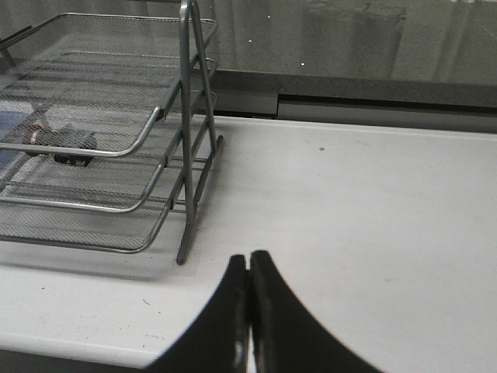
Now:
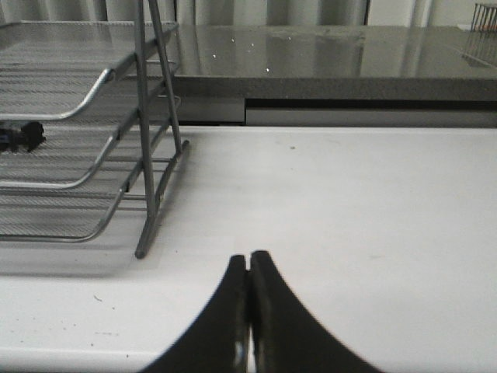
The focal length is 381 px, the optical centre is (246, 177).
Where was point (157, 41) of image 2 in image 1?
[199, 56]
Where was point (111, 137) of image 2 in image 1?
[159, 165]
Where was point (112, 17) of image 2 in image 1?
out of view
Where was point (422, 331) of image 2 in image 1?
[423, 356]
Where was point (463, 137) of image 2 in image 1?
[493, 144]
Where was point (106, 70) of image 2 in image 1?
[157, 109]
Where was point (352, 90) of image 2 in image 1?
[386, 92]
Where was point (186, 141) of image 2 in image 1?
[221, 137]
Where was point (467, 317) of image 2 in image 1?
[465, 346]
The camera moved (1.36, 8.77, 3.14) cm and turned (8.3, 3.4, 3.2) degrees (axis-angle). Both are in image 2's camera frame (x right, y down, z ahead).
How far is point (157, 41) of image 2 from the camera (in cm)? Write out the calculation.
In image 1: (199, 56)
Lens distortion: small
Without the rotation = (199, 56) rotated by (-8.3, -3.4, -3.2) degrees = (173, 117)
Parallax in y = 117 - 41 = 76 px
Pixels from centre = 117 - 177 = -60 px
Depth = (focal length × move down - pixels from centre × move ahead) / parallax = (381 × 8.77 - (-60) × 3.14) / 76 = (3341.37 - (-188.4)) / 76 = 3529.77 / 76 = 46.4 cm
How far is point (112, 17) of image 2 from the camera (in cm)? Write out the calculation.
In image 1: out of view, so can't triangulate
Depth ≈ 115.0 cm
